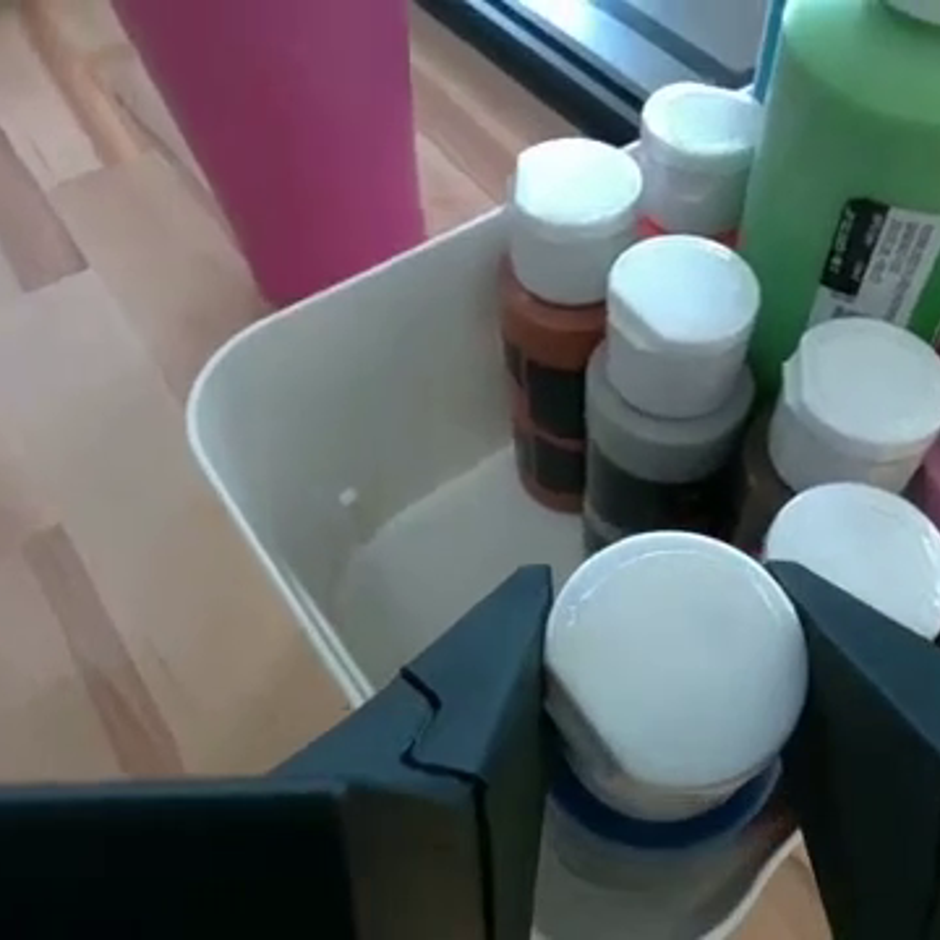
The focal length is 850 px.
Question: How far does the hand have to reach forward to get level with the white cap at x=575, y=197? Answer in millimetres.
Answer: About 75 mm.

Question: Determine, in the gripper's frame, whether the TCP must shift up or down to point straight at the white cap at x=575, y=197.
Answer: Up.

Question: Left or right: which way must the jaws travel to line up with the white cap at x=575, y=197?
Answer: Left.

